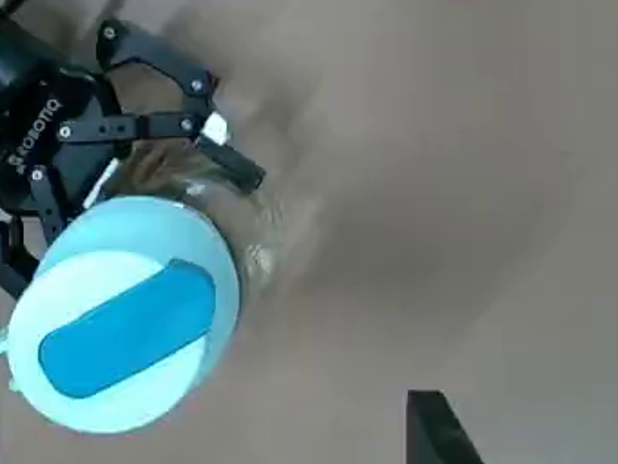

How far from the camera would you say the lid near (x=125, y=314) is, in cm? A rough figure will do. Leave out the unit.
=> 20
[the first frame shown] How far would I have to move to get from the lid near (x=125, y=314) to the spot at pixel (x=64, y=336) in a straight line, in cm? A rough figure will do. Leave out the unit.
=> 2
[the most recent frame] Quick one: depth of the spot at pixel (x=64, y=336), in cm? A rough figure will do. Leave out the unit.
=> 20
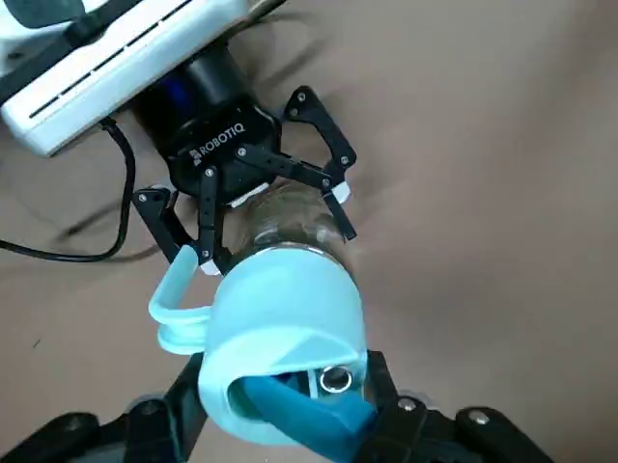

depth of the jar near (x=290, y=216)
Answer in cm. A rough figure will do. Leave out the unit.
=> 24
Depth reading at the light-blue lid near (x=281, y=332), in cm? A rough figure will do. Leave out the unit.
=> 12
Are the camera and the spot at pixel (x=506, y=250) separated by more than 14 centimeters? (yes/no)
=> Yes.
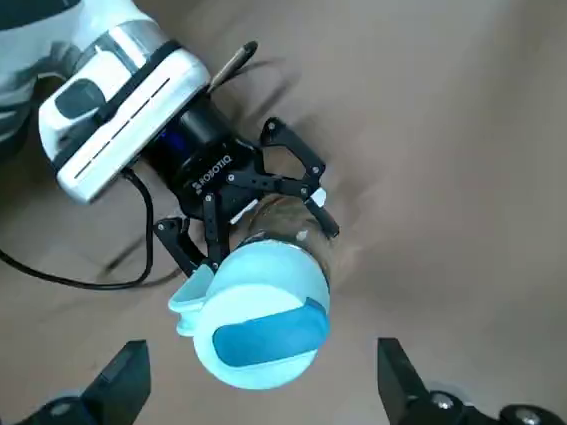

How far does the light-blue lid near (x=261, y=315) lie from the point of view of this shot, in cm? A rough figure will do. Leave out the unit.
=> 18
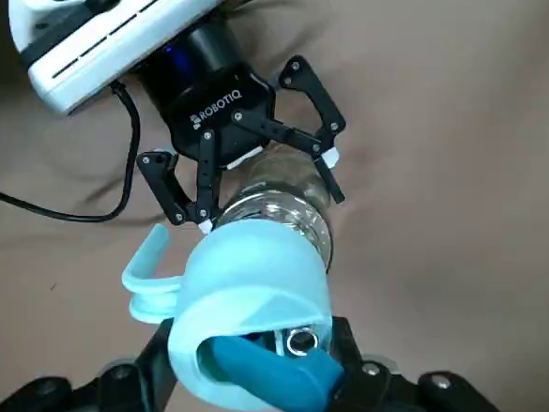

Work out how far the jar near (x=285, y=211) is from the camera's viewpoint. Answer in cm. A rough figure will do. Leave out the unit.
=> 18
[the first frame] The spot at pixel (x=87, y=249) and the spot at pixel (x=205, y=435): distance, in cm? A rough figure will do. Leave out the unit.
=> 24
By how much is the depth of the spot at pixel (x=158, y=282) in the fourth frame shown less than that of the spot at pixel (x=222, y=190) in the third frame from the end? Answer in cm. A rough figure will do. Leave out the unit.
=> 9
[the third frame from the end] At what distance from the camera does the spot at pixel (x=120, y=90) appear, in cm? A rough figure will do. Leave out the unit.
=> 16
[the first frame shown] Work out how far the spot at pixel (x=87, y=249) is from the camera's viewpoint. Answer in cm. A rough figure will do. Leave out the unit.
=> 20
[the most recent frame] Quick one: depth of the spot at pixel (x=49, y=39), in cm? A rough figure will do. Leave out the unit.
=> 18
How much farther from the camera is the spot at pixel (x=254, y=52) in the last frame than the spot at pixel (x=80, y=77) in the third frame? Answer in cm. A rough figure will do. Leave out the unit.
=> 4
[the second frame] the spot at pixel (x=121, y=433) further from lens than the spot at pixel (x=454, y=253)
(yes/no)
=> No.
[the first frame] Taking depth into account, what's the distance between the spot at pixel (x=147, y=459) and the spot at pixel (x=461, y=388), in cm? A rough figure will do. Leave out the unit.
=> 18
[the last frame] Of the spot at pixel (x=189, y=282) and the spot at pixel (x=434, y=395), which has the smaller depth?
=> spot at pixel (x=434, y=395)
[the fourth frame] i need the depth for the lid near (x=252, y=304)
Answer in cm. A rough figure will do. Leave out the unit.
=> 12
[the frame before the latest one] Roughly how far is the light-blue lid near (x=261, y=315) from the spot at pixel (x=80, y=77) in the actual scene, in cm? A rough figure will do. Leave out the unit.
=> 22
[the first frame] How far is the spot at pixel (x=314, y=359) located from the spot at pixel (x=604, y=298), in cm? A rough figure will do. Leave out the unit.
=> 16
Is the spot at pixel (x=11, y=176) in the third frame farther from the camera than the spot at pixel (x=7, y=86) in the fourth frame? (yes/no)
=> Yes.
